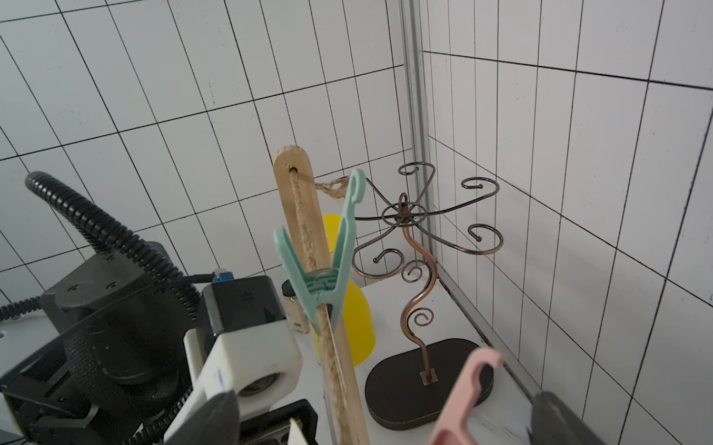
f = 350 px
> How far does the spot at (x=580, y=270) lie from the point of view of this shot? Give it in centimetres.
Approximately 42 centimetres
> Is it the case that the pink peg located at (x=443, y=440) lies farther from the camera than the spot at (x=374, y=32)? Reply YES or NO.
NO
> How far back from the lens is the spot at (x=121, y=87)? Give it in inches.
Approximately 24 inches
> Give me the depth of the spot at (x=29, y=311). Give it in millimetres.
Approximately 280 millimetres
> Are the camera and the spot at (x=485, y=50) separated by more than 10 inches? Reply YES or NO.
YES
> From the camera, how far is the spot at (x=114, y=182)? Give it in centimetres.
Approximately 65 centimetres
